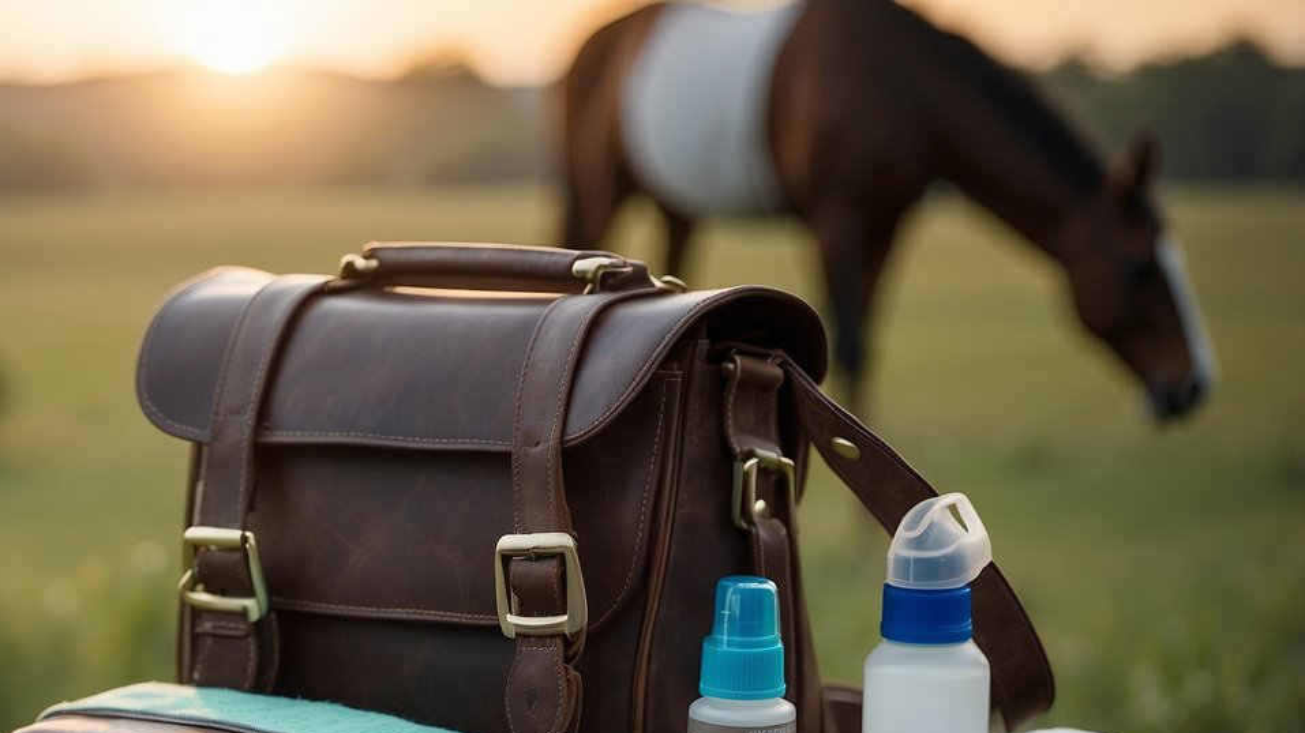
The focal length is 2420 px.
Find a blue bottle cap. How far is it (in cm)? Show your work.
Location: (743, 642)
Edges: (739, 699), (746, 575)
Apparent size = sqrt((746 - 739)^2 + (699 - 575)^2) = 124 px
Actual size ≈ 4.6 cm
Depth = focal length * actual size / apparent size = 2420 * 4.6 / 124 = 89.8 cm
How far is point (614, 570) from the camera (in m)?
0.94
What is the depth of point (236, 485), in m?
1.00
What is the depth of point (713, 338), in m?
0.97
